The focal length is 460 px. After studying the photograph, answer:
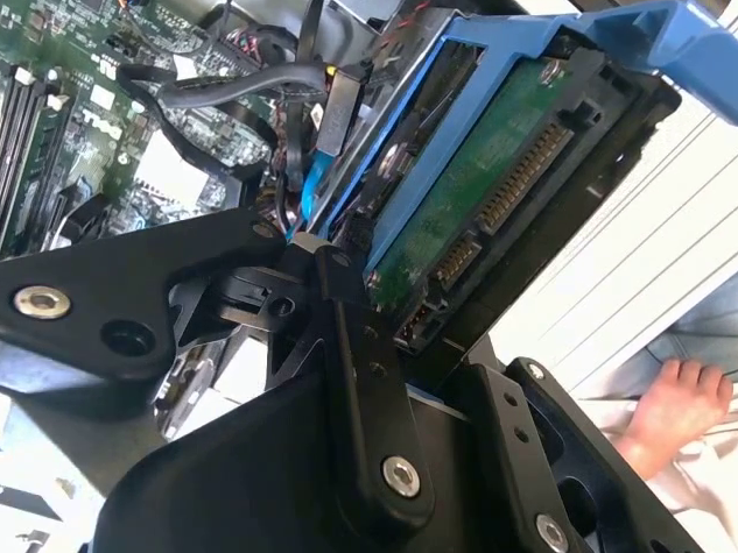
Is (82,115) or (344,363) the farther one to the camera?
(82,115)

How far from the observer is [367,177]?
17.1 cm

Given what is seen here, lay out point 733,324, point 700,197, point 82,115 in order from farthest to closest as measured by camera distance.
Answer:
point 733,324
point 700,197
point 82,115

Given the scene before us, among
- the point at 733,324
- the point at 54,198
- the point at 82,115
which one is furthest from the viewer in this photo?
the point at 733,324

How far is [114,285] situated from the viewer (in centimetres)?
7.3

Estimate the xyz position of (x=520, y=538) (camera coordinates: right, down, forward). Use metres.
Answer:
(0.022, 0.038, 0.065)

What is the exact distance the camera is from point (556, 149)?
0.09 m

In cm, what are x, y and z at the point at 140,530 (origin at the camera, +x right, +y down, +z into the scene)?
(-2.5, 2.8, 5.0)

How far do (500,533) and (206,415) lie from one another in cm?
22.2

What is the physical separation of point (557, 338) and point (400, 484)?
0.42 meters

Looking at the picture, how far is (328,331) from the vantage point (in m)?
0.09

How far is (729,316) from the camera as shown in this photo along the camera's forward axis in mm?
672

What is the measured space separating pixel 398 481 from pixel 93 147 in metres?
0.34

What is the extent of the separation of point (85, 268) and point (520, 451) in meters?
0.08

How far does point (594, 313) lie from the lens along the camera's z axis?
0.43m

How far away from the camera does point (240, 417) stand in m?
0.07

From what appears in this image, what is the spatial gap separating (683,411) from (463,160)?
0.67 meters

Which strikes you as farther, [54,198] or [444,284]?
[54,198]

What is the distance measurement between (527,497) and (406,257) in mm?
63

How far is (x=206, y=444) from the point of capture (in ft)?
0.20

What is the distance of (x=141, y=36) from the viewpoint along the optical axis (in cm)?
28.5

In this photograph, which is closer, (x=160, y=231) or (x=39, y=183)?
(x=160, y=231)

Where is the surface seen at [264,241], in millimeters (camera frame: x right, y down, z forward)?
(-24, -8, 105)
